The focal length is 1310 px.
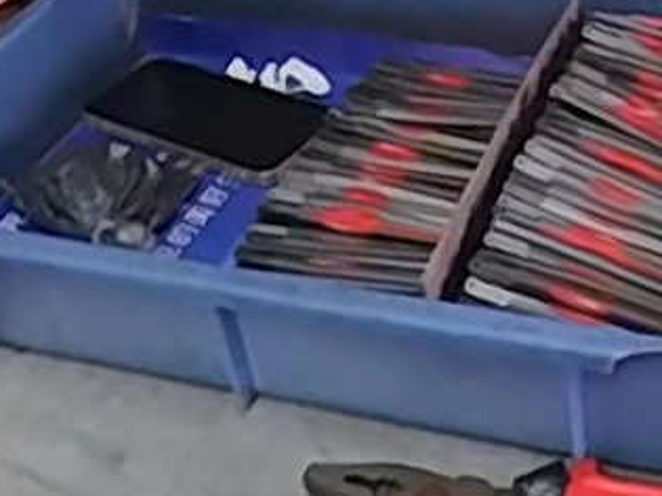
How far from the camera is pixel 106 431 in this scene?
58.8 centimetres

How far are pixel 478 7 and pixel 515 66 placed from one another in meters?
0.040

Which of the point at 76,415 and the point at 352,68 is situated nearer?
the point at 76,415

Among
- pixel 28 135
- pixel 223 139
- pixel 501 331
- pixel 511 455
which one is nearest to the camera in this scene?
pixel 501 331

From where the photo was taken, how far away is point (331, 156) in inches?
26.75

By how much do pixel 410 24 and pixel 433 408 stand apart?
11.53 inches

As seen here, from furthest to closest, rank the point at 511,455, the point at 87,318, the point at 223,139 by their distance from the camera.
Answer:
the point at 223,139
the point at 87,318
the point at 511,455

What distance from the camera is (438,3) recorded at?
0.745 meters

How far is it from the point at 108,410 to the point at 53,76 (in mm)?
263

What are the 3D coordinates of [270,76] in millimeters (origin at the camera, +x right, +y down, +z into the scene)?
(-38, -107, 819)

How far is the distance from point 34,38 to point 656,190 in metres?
0.381

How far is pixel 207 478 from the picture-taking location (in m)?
0.558

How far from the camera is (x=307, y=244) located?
0.630m

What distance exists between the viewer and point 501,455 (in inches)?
21.30

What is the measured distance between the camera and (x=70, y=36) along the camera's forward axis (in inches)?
31.23

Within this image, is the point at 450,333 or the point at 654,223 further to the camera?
the point at 654,223

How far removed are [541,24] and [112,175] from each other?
0.252 metres

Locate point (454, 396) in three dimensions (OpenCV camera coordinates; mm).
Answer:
(50, 59, 529)

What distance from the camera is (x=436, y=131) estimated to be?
2.277 ft

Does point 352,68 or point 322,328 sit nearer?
point 322,328

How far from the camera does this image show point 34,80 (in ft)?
2.540

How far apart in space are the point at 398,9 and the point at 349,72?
56 mm

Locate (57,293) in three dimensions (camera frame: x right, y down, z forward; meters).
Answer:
(-0.119, 0.019, 0.589)
